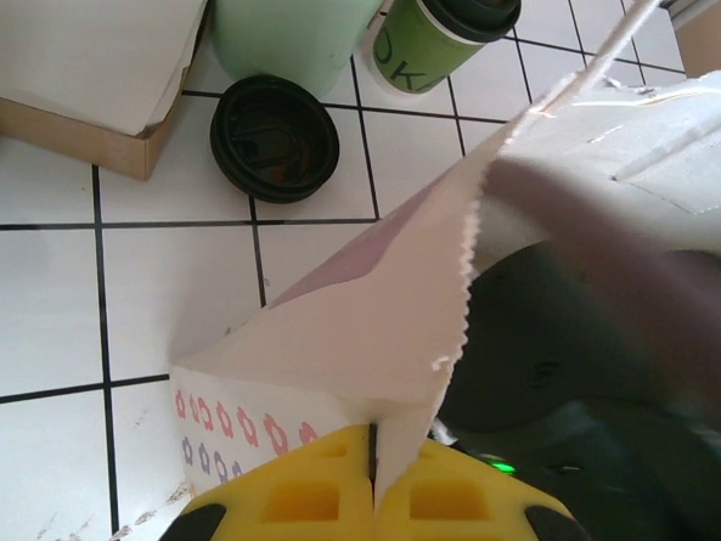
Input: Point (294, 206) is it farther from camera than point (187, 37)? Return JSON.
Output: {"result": true}
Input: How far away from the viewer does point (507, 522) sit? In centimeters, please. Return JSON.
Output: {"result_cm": 6.0}
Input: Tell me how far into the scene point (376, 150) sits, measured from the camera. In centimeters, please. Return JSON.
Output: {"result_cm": 40.5}
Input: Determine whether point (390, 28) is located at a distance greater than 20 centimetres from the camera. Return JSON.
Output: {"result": true}
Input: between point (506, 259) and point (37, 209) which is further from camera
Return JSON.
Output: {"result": "point (37, 209)"}
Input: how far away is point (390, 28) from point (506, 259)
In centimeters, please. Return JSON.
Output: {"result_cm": 31.3}
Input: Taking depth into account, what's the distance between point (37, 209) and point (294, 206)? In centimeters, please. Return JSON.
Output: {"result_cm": 16.4}
